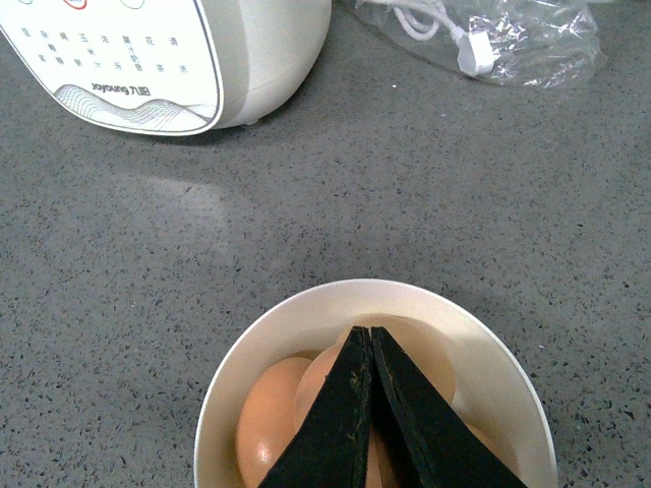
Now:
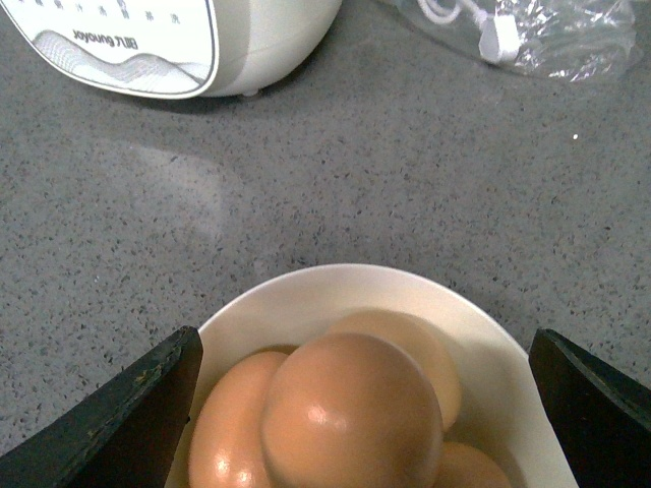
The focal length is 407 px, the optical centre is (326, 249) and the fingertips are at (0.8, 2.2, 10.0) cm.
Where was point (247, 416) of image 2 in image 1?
[281, 412]
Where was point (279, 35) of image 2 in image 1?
[274, 72]
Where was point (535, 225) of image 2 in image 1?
[516, 227]
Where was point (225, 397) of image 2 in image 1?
[260, 398]
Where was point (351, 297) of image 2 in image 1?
[358, 306]
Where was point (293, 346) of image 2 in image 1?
[312, 350]
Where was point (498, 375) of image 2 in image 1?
[486, 365]
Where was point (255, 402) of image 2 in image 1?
[286, 400]
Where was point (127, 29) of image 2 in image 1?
[140, 80]
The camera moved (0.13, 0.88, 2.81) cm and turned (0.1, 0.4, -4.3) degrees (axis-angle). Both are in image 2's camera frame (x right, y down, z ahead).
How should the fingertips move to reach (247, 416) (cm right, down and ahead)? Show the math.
Match in image 1: (281, 412)
Lens distortion: small
With the camera's turn undone = (281, 412) rotated by (-0.1, -0.4, 4.3) degrees = (266, 409)
Parallax in x = 266 - 247 = 19 px
Pixels from centre = 266 - 326 = -60 px
Depth = (focal length * move right - pixels from centre * move ahead) / parallax = (407 * 0.13 - (-60) * 2.81) / 19 = (52.91 - (-168.6)) / 19 = 221.51 / 19 = 11.7 cm
Right of the camera = (x - centre x) * depth / focal length = (247 - 326) * 11.7 / 407 = -2.3 cm
Down from the camera = (y - centre y) * depth / focal length = (416 - 249) * 11.7 / 407 = 4.8 cm
From the fingertips = (right, down, depth) - fingertips = (-2.3, 4.8, 11.7) - (0.8, 2.2, 10.0) = (-3.1, 2.6, 1.7) cm
If I closed now, would that point be between the fingertips? no
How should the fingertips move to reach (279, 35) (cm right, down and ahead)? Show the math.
Match in image 1: (274, 72)
Lens distortion: small
With the camera's turn undone = (274, 72) rotated by (-0.1, -0.4, 4.3) degrees = (285, 69)
Parallax in y = 69 - 35 = 34 px
Pixels from centre = 69 - 249 = -180 px
Depth = (focal length * move down - pixels from centre * move ahead) / parallax = (407 * 0.88 - (-180) * 2.81) / 34 = (358.16 - (-505.8)) / 34 = 863.96 / 34 = 25.4 cm
Right of the camera: about -3.0 cm
Down from the camera: about -13.5 cm
From the fingertips = (right, down, depth) - fingertips = (-3.0, -13.5, 25.4) - (0.8, 2.2, 10.0) = (-3.8, -15.7, 15.4) cm
If I closed now, would that point be between the fingertips? no
